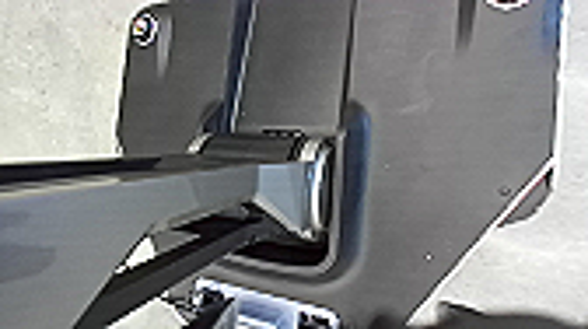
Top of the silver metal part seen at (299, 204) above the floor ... 0.43 metres
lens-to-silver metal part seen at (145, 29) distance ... 0.54 metres
